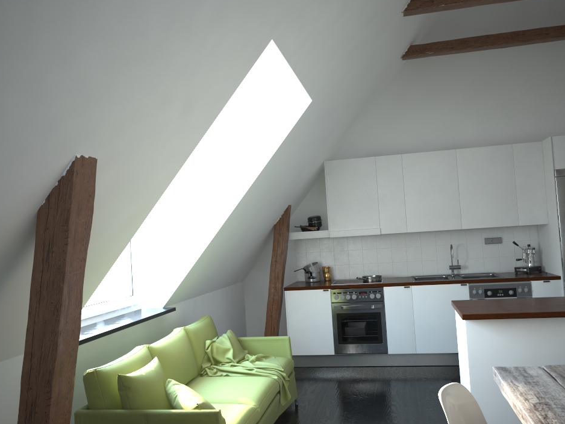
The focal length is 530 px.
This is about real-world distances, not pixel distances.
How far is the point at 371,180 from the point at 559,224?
6.60ft

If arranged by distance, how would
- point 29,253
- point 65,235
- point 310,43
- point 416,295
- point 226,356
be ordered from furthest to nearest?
point 416,295, point 226,356, point 310,43, point 29,253, point 65,235

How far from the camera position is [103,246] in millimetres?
2835

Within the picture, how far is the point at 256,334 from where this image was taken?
6.92m

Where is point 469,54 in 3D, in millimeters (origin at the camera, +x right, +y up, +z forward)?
(2266, 1908, 6484)

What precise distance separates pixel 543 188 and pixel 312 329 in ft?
9.70

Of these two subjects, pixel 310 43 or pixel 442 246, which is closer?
pixel 310 43

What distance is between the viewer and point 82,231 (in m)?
2.20

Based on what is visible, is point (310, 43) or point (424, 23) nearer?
point (310, 43)

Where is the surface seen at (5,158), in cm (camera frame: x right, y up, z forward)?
(-93, 18, 179)

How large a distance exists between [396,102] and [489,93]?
1090mm

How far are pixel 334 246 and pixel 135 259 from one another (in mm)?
2906

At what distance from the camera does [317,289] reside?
6.02 meters

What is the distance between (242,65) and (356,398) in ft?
10.7

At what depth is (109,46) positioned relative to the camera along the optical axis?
1.87 meters

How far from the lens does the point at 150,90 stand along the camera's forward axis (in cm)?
226

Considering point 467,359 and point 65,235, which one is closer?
point 65,235

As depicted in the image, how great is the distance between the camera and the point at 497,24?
643 cm

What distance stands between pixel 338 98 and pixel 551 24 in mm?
3137

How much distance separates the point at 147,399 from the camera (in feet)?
9.73

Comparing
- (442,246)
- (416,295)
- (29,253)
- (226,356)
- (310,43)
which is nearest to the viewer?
(29,253)

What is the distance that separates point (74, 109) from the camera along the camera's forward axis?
1926mm

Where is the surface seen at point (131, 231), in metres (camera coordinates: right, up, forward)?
(-0.86, -0.11, 3.01)
